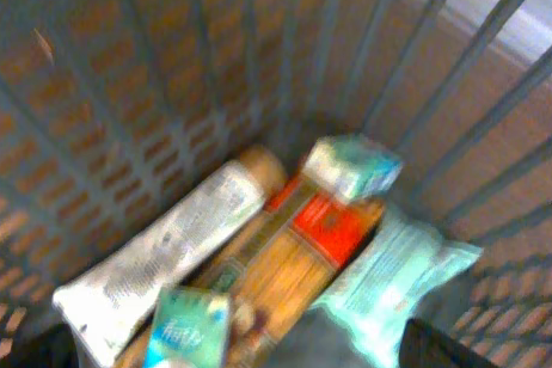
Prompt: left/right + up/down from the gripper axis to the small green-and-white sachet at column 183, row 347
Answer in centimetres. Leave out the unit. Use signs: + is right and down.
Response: [-3.9, 13.0]

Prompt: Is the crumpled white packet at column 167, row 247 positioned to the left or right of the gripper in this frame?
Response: left

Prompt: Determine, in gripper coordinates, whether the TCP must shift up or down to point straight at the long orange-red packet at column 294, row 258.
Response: down

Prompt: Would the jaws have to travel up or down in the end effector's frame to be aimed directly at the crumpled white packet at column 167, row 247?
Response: down

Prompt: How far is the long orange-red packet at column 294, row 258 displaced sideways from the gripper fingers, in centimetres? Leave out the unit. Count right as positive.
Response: 4.3

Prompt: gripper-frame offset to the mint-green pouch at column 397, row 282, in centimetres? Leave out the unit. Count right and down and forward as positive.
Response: [12.2, 11.4, 17.4]

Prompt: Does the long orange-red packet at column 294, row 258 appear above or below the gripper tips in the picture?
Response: above

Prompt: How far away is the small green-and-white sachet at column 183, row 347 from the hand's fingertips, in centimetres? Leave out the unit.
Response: 18.4

